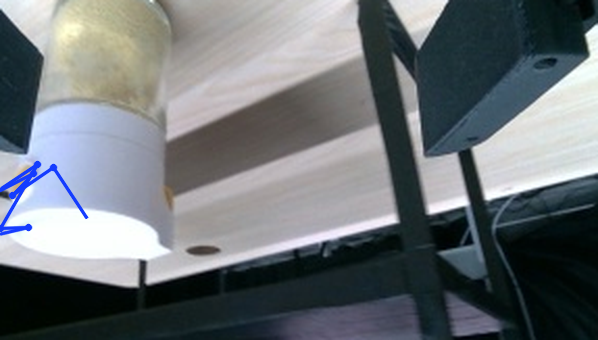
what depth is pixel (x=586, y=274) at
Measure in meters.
2.4 metres
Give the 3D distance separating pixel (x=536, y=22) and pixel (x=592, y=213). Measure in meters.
3.0 metres
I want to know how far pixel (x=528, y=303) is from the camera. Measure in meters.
2.5 metres
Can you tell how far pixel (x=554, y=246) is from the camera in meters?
2.6 metres
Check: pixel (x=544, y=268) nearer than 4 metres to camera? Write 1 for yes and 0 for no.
1
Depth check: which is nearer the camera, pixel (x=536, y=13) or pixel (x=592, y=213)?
pixel (x=536, y=13)
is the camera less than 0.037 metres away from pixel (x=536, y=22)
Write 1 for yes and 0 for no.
0
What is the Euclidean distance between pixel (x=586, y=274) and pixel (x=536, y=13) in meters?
2.9 metres
